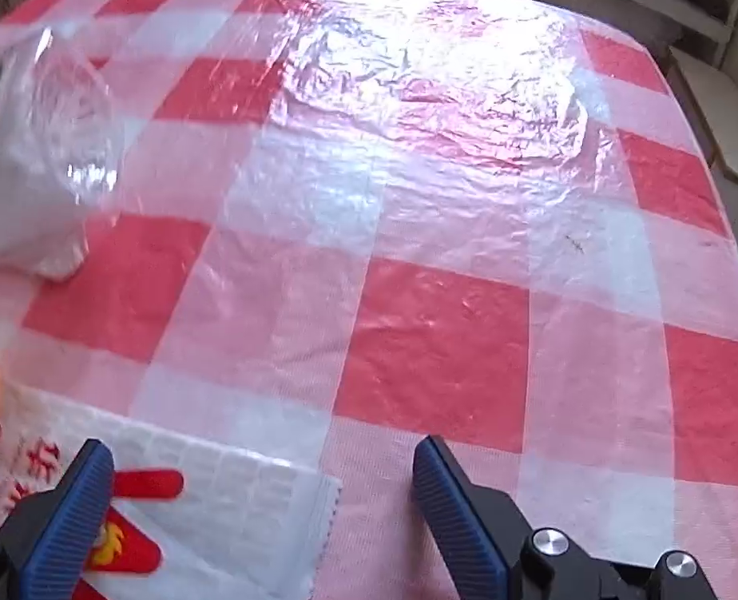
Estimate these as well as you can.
farther from camera (the spot at x=604, y=518 vs the spot at x=13, y=294) - The spot at x=13, y=294
true distance the spot at x=604, y=518 to the spot at x=13, y=294 - 21 cm
measured depth of the spot at x=392, y=209 - 18 cm
dist the spot at x=392, y=209 to the spot at x=130, y=131 - 13 cm
farther from lens, the spot at x=130, y=131 or the spot at x=171, y=425 - The spot at x=130, y=131
camera range to the spot at x=552, y=376 - 15 cm
the spot at x=331, y=490 z distance from camera - 12 cm
